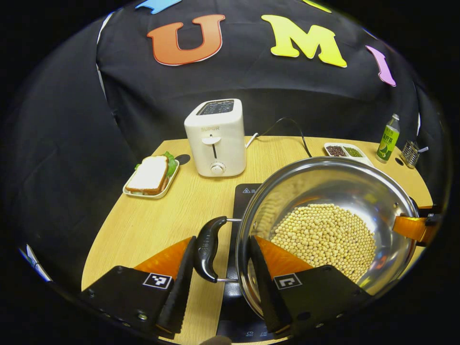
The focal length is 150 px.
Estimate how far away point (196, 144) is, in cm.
29.5
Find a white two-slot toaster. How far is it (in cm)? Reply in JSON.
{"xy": [215, 121], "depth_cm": 26.3}
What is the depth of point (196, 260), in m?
0.11
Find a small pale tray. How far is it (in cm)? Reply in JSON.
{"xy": [159, 195], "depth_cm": 31.0}
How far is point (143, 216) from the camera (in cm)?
28.1
